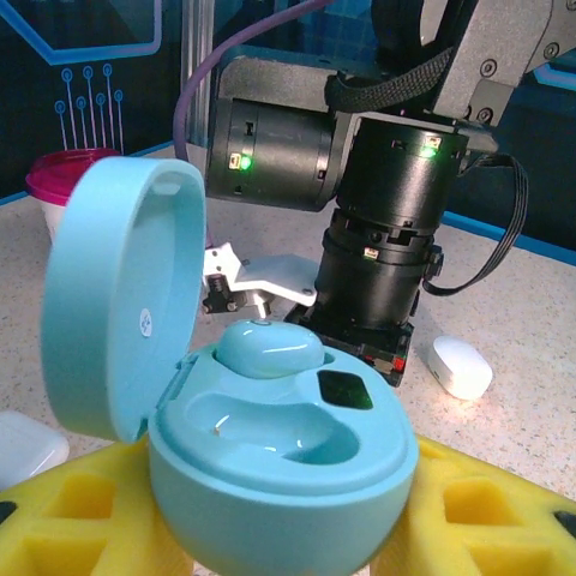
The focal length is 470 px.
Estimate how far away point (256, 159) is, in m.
0.20
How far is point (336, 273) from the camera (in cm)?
25.0
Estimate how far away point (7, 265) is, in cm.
46.5
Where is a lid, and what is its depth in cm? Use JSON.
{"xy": [108, 300], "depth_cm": 5.6}
